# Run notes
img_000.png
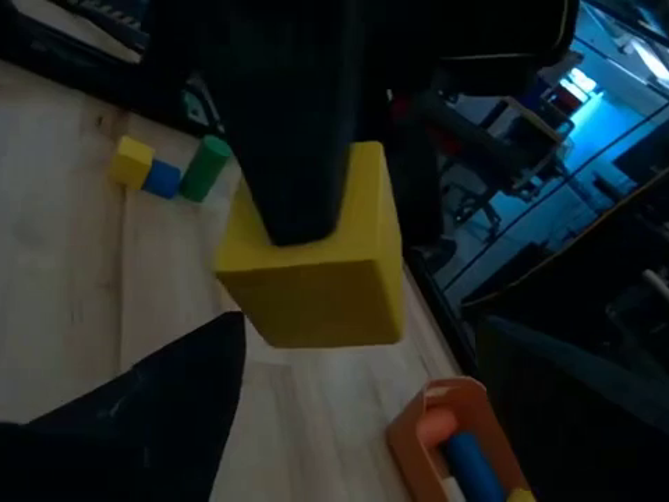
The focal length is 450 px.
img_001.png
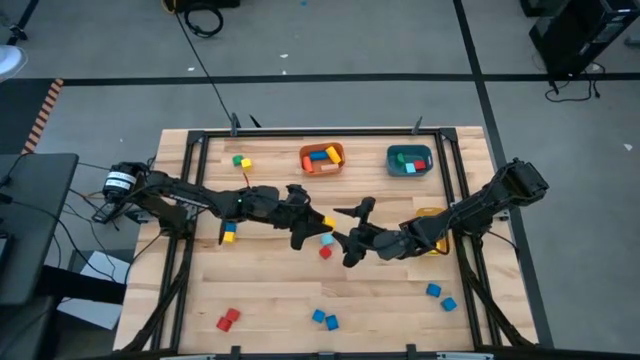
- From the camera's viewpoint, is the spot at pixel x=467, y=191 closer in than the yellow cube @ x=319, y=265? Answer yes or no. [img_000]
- no
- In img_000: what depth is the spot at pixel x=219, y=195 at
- 49.6 centimeters
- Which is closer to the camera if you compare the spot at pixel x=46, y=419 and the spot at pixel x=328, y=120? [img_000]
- the spot at pixel x=46, y=419
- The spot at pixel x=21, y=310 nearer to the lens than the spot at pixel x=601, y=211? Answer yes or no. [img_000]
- yes
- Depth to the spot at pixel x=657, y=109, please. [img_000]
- 321.9 centimeters
